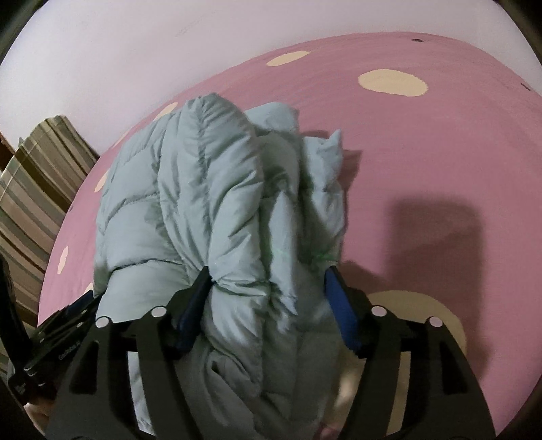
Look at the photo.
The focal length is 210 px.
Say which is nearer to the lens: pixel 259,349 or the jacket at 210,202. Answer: Pixel 259,349.
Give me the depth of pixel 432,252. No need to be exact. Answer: Roughly 4 inches.
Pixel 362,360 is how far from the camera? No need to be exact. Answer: Roughly 3 inches.
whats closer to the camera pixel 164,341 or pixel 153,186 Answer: Pixel 164,341.
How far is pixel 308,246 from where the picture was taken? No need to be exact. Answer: Roughly 5 inches.
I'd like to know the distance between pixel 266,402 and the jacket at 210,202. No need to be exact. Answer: Roughly 4 inches.
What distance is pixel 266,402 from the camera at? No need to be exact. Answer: Roughly 3 inches.
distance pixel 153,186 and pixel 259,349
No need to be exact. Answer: Roughly 5 inches.
